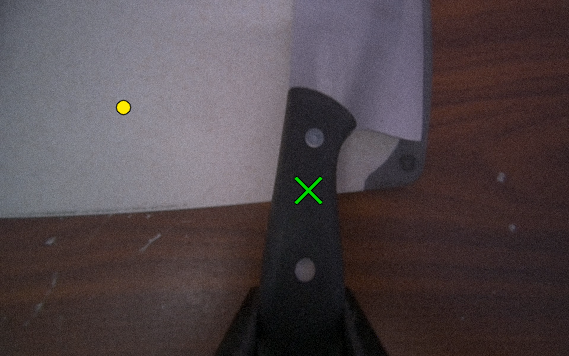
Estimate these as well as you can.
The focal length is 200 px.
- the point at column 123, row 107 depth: 4 inches
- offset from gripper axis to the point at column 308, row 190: Right: 0 inches, then up: 2 inches
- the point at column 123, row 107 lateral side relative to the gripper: Left
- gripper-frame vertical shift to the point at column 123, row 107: Up: 3 inches
